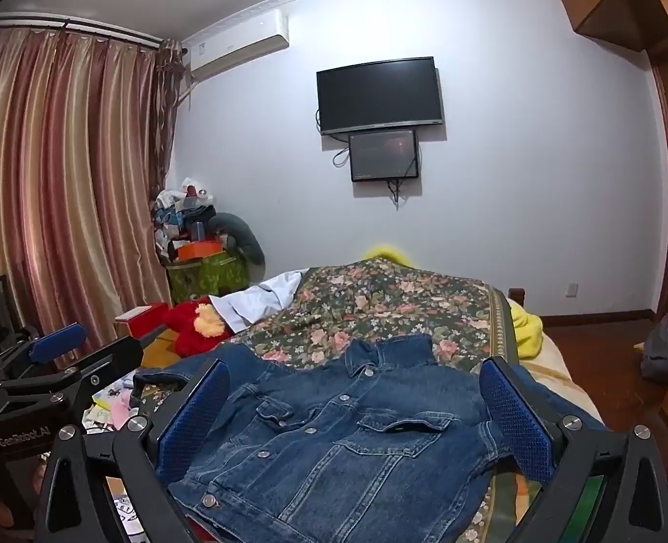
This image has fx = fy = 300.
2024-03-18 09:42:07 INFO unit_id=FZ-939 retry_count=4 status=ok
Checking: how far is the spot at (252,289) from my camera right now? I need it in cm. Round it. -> 113 centimetres
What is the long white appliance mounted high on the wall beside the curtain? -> It is an air conditioner.
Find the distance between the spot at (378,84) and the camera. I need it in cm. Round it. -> 153 centimetres
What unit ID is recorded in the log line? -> FZ-939
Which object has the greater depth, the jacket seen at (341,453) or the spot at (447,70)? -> the spot at (447,70)
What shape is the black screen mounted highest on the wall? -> It is a flat, wide rectangle.
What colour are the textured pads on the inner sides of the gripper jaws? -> Blue
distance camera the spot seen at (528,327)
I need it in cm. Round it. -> 64 centimetres
